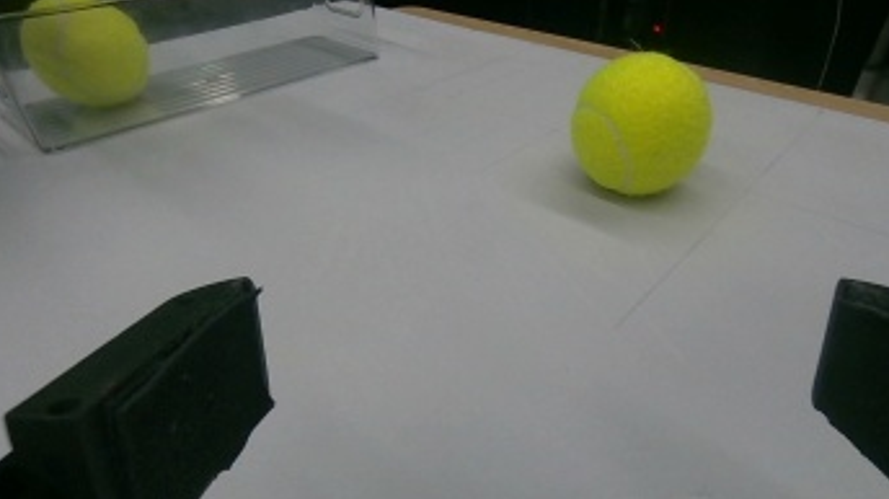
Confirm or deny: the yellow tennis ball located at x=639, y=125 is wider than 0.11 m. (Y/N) N
